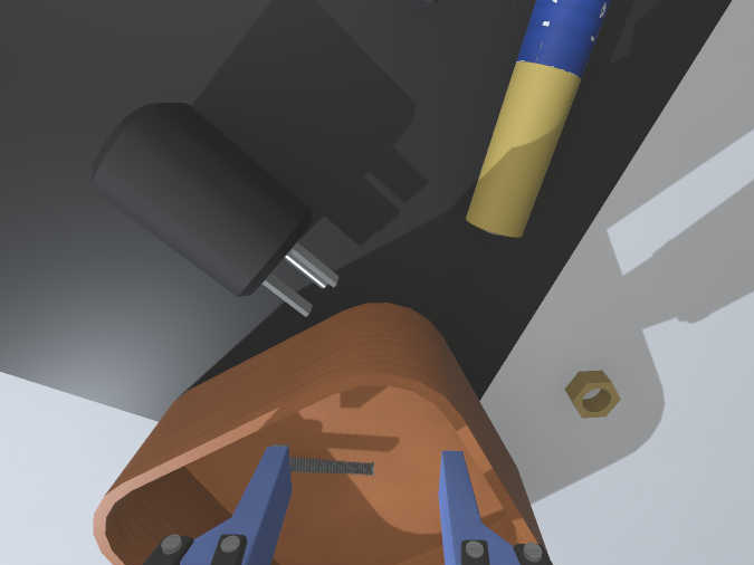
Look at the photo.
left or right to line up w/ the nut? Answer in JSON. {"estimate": "right"}
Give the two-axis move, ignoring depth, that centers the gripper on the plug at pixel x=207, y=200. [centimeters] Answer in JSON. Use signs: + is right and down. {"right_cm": -3, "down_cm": -10}
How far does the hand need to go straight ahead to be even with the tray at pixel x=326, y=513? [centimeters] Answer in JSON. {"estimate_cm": 2}
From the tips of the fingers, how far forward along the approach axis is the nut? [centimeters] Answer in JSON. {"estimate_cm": 3}
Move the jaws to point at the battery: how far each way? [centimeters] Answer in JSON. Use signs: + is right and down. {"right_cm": 5, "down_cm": -12}
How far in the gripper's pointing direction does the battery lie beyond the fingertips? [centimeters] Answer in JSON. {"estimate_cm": 1}
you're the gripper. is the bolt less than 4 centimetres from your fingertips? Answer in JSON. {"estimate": true}
